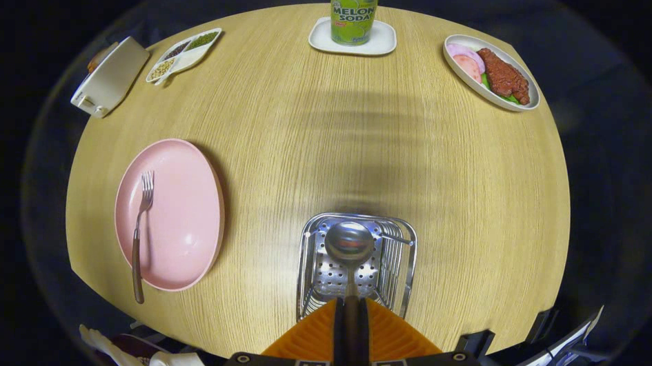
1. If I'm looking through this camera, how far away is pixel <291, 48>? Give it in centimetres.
It's roughly 28.7 centimetres from the lens.
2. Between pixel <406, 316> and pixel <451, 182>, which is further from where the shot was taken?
Pixel <451, 182> lies farther out.
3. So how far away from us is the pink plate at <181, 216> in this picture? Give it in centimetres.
Maybe 23.1 centimetres.
